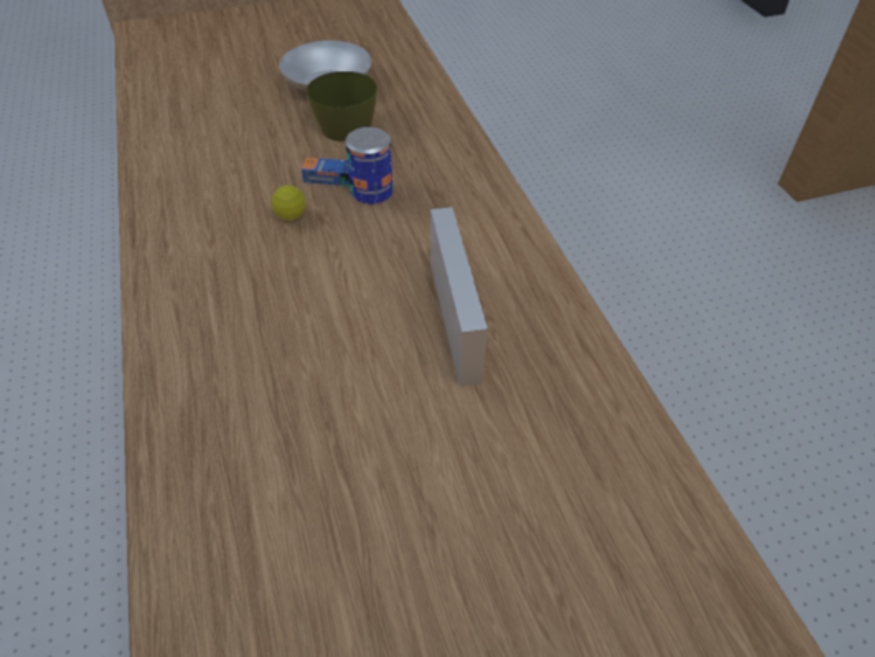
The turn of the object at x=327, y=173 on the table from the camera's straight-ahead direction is 83°.
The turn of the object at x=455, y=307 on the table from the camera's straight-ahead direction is 10°.
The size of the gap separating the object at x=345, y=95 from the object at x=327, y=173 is 0.09 m.
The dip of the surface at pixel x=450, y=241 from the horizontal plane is 0°.
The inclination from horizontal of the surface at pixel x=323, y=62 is 38°.
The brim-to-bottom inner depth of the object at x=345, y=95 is 0.08 m.
